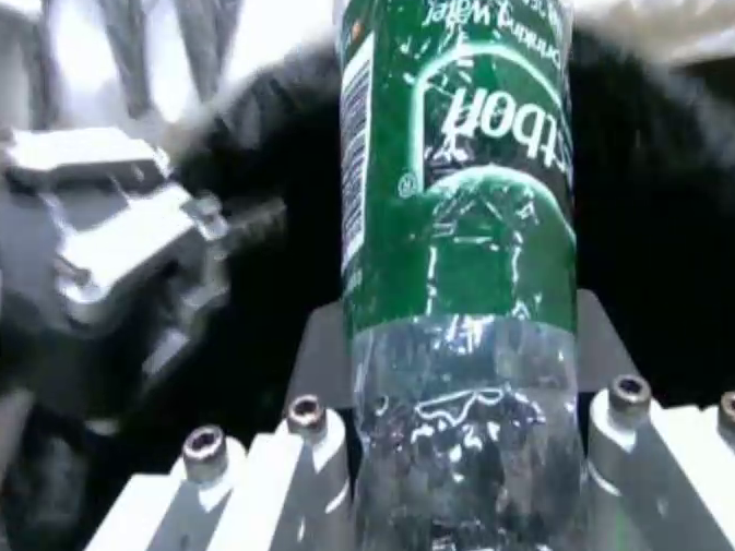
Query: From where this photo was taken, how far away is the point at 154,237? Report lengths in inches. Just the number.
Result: 7.1
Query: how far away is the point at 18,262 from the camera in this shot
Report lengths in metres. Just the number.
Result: 0.160
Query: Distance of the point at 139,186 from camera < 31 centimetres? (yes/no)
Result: Yes.
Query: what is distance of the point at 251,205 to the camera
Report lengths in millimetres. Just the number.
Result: 213
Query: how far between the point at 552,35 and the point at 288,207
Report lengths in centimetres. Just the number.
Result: 13.0
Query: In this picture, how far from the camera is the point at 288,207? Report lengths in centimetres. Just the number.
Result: 21.6
